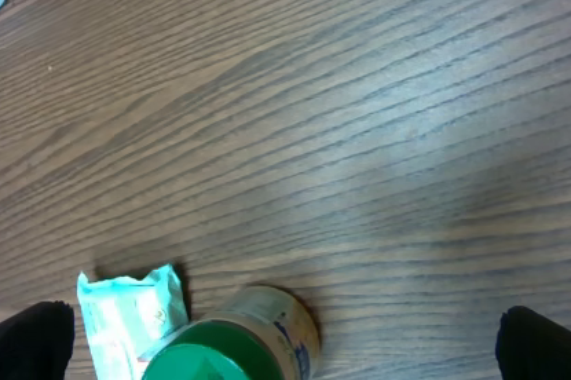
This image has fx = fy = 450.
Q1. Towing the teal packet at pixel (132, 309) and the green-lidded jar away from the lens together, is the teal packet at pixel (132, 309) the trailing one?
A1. no

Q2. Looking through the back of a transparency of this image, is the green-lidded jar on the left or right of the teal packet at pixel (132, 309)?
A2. left

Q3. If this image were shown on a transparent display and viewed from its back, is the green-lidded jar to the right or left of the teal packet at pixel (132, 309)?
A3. left

